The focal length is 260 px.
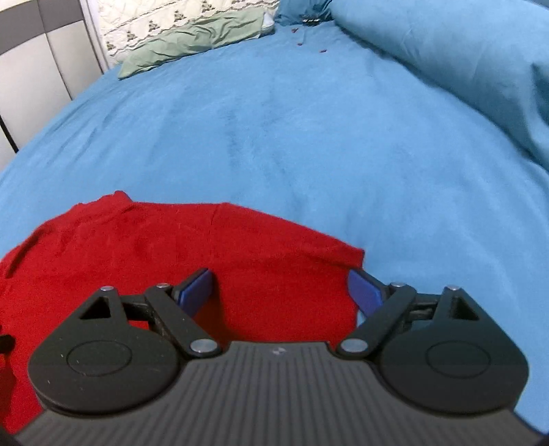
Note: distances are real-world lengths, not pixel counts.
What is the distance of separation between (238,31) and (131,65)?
1.436ft

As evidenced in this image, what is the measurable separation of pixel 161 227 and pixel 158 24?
4.514 ft

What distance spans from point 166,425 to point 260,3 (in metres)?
1.378

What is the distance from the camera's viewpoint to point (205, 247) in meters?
0.145

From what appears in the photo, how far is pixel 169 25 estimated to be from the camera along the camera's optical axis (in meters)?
0.926

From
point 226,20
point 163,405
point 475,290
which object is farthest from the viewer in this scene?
point 226,20

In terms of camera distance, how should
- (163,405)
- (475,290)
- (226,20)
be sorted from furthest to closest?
1. (226,20)
2. (475,290)
3. (163,405)

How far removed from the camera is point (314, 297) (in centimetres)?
12.1

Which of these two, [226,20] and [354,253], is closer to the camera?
[354,253]

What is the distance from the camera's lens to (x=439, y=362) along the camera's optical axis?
0.150ft

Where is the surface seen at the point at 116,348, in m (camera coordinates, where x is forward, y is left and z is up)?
(0.050, 0.042, -0.033)

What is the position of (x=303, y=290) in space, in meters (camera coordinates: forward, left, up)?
(0.123, -0.012, -0.035)

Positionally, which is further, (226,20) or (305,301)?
(226,20)

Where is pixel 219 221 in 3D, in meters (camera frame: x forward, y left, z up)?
(0.154, 0.037, -0.001)

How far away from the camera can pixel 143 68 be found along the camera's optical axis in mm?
752

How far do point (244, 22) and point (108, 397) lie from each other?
102.1cm

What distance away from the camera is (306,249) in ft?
0.426

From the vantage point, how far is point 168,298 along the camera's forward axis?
3.22 inches

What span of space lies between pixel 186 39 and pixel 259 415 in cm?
104.2

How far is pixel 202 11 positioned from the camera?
89.9 cm

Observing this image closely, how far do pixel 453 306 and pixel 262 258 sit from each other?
94 mm

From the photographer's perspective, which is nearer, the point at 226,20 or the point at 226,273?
the point at 226,273

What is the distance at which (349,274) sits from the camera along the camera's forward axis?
12.0 centimetres
